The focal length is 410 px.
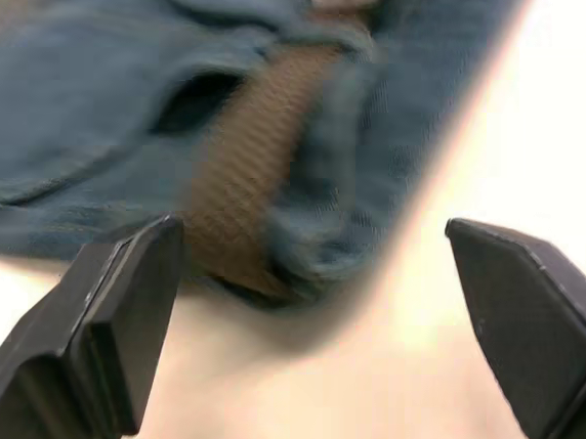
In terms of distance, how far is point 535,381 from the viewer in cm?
6.9

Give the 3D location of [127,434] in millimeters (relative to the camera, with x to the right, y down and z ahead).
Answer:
(-29, 38, 67)

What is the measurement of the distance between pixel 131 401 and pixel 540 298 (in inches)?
2.81

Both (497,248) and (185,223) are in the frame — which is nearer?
(497,248)

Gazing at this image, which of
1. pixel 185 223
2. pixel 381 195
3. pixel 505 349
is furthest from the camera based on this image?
pixel 381 195

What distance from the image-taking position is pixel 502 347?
0.079m

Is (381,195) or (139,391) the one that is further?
(381,195)

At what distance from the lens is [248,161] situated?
11.7cm

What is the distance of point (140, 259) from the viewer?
0.069 metres

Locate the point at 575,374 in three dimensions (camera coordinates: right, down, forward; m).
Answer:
(0.043, 0.024, 0.060)

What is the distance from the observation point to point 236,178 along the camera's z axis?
0.115 meters

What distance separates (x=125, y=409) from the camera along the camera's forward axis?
0.065 meters

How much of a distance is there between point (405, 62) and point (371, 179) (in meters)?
0.076

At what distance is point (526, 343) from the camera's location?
7.1 cm

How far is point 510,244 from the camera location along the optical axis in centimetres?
7.5

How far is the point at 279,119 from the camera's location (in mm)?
128

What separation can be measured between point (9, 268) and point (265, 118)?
0.147m

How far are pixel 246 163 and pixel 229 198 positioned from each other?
0.012 metres

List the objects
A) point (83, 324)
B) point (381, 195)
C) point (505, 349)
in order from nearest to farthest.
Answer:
point (83, 324)
point (505, 349)
point (381, 195)

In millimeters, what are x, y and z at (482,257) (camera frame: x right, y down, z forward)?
(41, 8, 85)
